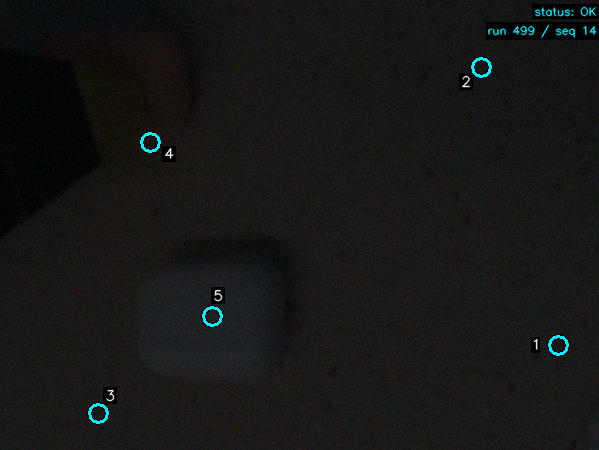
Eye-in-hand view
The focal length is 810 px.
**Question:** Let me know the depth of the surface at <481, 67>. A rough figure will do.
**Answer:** 11 inches.

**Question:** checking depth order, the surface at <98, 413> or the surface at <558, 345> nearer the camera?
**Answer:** That would be the surface at <558, 345>.

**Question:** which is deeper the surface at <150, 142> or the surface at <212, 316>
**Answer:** It's the surface at <150, 142>.

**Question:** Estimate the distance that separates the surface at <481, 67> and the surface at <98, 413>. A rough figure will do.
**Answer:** They're about 8 inches apart.

